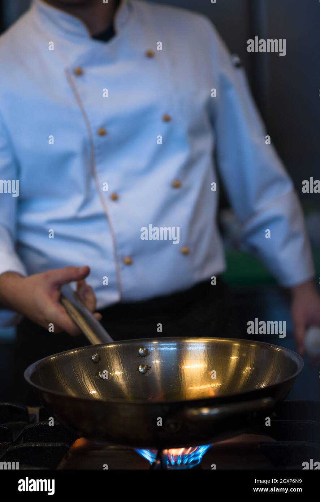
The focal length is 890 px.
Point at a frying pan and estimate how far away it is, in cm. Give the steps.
Location: (161, 385)
Edges: (26, 379), (290, 387)
Size in the image = √((290 - 26)² + (387 - 379)²) = 264 px
Actual size ≈ 30.7 cm
Depth = focal length × actual size / size in the image = 890 × 30.7 / 264 = 103.5 cm
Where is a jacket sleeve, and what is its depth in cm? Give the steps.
Location: (257, 178)
Edges: (211, 27), (293, 284)
Size in the image = √((293 - 211)² + (284 - 27)²) = 270 px
Actual size ≈ 47.4 cm
Depth = focal length × actual size / size in the image = 890 × 47.4 / 270 = 156.2 cm
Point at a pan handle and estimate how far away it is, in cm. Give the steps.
Location: (229, 409)
Edges: (185, 415), (274, 402)
Size in the image = √((274 - 185)² + (415 - 402)²) = 90 px
Actual size ≈ 8.8 cm
Depth = focal length × actual size / size in the image = 890 × 8.8 / 90 = 87.0 cm
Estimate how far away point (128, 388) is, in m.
1.077
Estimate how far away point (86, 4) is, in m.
1.451
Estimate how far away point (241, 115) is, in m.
1.564
